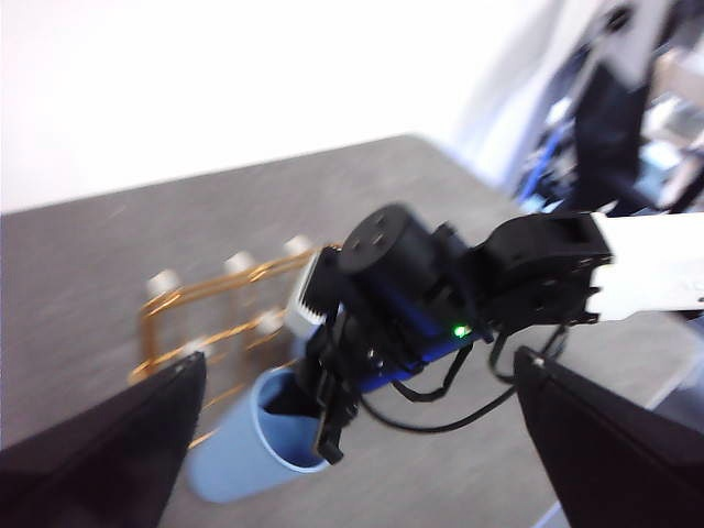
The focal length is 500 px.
In terms of distance to the camera, between the spot at pixel (85,473) and the spot at pixel (262,460) the larger belongs to the spot at pixel (262,460).
The camera is separated from the spot at pixel (526,311) by 331 mm.
The spot at pixel (597,507) appears at a camera distance of 96 mm.
The camera is separated from the spot at pixel (483,26) by 1134 mm.
From the viewpoint of this photo, the spot at pixel (28,195) is 759 mm away.
The spot at pixel (485,67) is at a depth of 1241 mm.
The spot at pixel (262,460) and the spot at pixel (28,195) are 612 mm apart.
A string stretched from the spot at pixel (85,473) to the spot at pixel (483,26) would measure 1240 mm.
